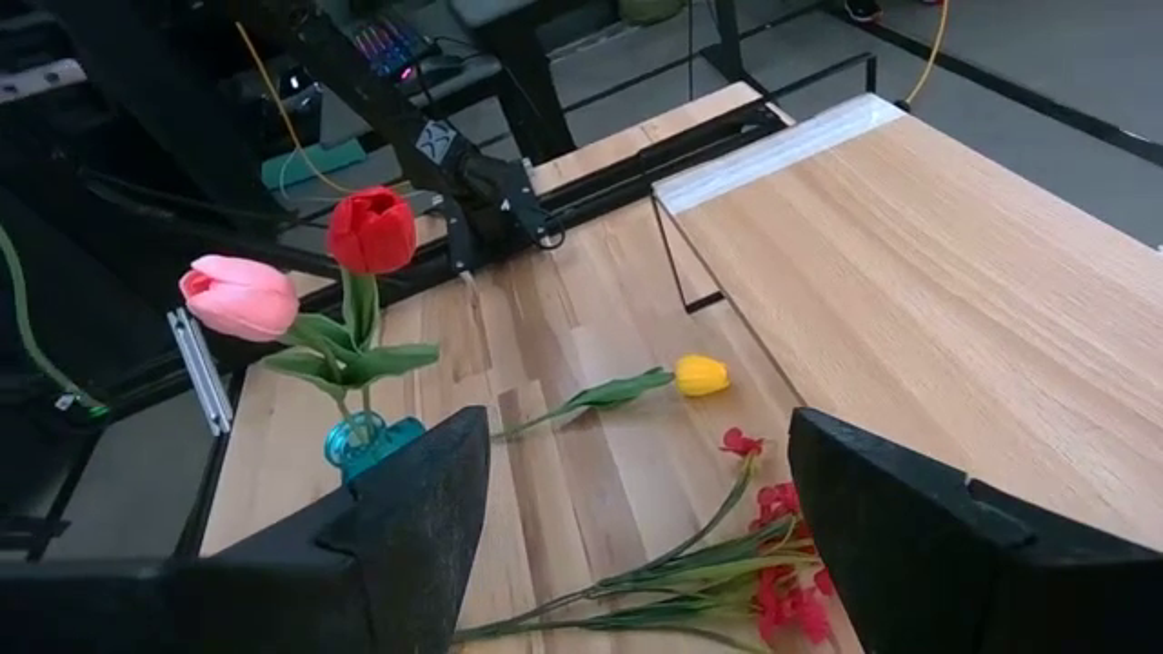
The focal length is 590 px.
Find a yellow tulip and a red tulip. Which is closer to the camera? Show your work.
Yellow tulip: at (700, 373), depth ≈ 49.2 cm
Red tulip: at (373, 220), depth ≈ 21.7 cm
Compare the depths: 21.7 < 49.2
Answer: red tulip
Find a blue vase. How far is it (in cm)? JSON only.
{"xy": [353, 455], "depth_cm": 42.2}
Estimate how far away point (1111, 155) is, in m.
1.745
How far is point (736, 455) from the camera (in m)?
0.461
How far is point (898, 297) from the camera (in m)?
0.333
